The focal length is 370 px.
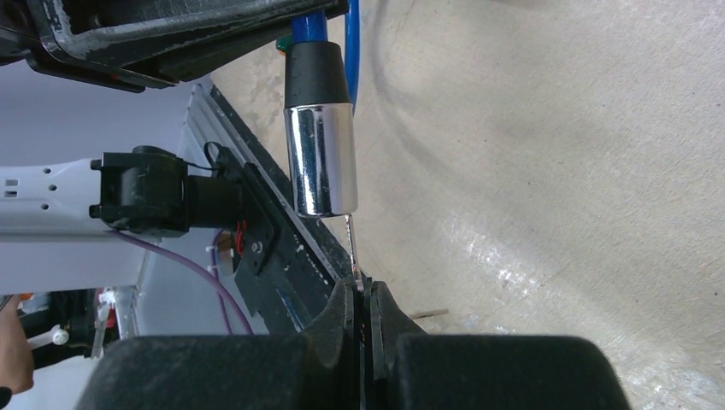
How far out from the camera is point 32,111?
538 millimetres

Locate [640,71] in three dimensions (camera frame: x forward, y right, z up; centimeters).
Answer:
(17.6, 13.0, 6.7)

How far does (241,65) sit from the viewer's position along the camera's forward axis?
0.52 metres

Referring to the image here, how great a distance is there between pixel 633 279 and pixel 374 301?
141 mm

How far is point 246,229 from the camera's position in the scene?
44.7 centimetres

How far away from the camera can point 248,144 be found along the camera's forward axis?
1.587 ft

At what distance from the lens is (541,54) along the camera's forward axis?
211 mm

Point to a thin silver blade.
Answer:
[350,243]

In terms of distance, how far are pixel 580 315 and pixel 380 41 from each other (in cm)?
25.0

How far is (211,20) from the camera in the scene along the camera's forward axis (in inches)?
4.53

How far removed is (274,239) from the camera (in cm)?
40.7

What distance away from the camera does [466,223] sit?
0.24 metres

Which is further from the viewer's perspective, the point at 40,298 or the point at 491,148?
the point at 40,298

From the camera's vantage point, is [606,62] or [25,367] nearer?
[606,62]

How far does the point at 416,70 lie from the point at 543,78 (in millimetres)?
99

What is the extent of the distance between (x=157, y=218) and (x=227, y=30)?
0.998 feet

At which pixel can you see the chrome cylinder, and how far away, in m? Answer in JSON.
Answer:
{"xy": [321, 158], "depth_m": 0.127}

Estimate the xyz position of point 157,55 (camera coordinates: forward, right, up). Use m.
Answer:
(0.136, -0.078, 0.057)

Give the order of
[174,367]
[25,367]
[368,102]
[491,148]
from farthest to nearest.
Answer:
[25,367] > [368,102] > [491,148] > [174,367]
